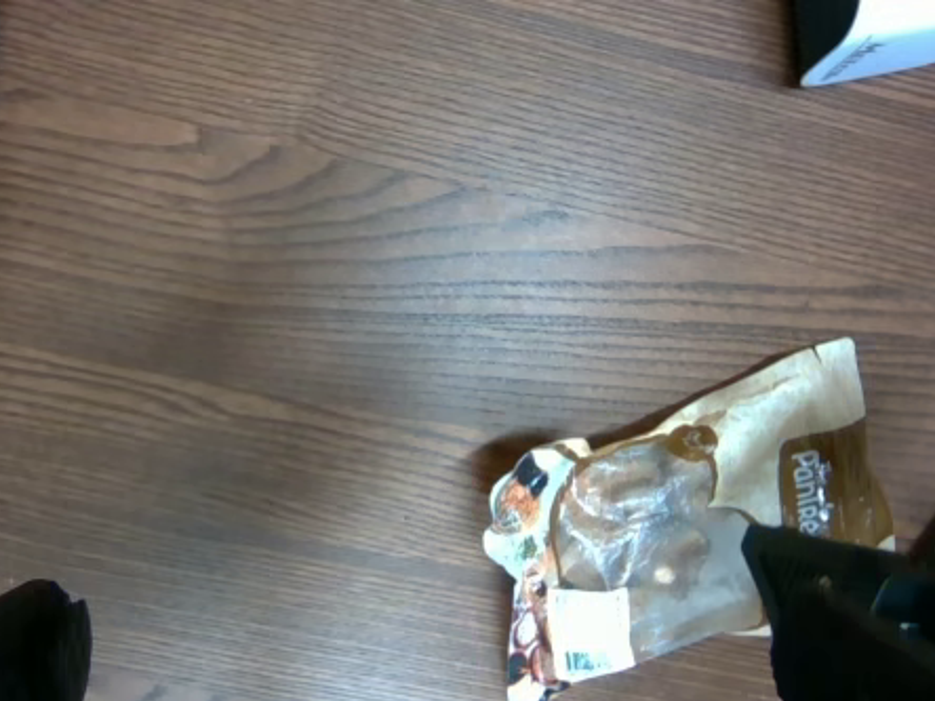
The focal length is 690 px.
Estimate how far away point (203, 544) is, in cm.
35.0
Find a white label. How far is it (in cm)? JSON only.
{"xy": [588, 613], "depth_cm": 33.2}
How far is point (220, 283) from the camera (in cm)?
33.7
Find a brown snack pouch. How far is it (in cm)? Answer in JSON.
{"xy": [622, 516], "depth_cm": 32.9}
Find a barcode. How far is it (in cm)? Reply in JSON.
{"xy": [580, 662], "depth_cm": 33.5}
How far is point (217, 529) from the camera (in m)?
0.350
